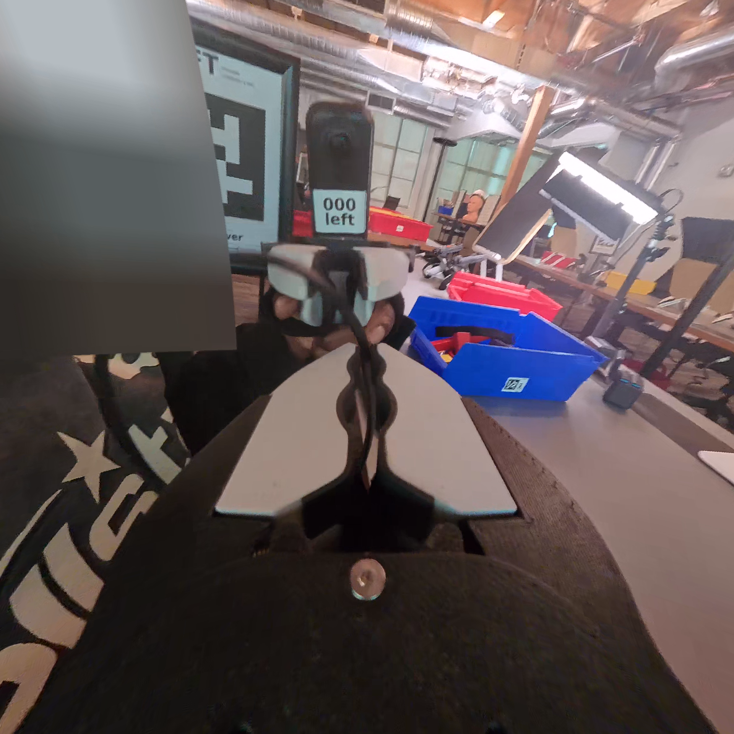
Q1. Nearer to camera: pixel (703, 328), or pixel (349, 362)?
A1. Pixel (349, 362) is nearer the lens.

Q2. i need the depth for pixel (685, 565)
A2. Roughly 32.5 cm.

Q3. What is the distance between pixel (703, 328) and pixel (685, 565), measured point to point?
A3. 191.5 cm

